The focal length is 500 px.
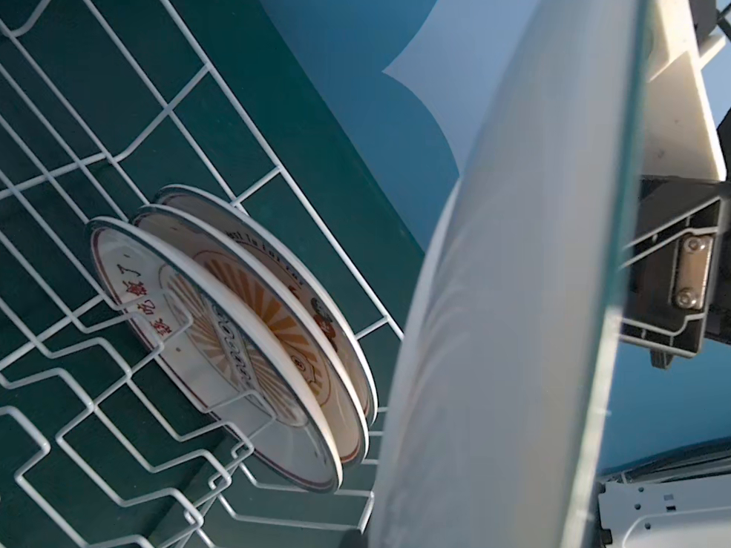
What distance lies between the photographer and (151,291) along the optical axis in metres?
0.314

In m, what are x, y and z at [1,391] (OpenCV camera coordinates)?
(-0.202, 0.060, 0.292)

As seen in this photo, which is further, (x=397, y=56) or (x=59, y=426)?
(x=397, y=56)

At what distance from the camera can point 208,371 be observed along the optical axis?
1.197ft

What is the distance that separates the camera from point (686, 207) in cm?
20.5

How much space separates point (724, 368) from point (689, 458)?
17.2cm

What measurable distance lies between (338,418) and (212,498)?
151mm

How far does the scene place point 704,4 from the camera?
0.184 metres

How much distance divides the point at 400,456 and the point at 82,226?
337 mm

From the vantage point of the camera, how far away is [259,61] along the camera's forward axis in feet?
1.863

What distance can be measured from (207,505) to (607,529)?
1.351 feet

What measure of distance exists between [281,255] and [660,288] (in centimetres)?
17.5

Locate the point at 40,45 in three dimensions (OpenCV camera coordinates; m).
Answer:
(-0.236, -0.156, 0.366)

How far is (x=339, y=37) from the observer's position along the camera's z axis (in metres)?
0.646

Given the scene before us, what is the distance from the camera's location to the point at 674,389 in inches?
30.09

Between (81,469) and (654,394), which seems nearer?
(81,469)

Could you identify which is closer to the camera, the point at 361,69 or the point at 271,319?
the point at 271,319

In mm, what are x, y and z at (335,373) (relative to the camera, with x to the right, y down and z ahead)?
(-15, 46, 253)

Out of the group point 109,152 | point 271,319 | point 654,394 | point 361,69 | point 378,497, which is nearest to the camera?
point 378,497

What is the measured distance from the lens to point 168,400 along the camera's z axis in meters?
0.365

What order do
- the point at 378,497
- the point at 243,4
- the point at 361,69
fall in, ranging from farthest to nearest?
the point at 361,69, the point at 243,4, the point at 378,497

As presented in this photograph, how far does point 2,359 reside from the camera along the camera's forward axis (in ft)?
0.967

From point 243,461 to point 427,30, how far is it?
503 mm
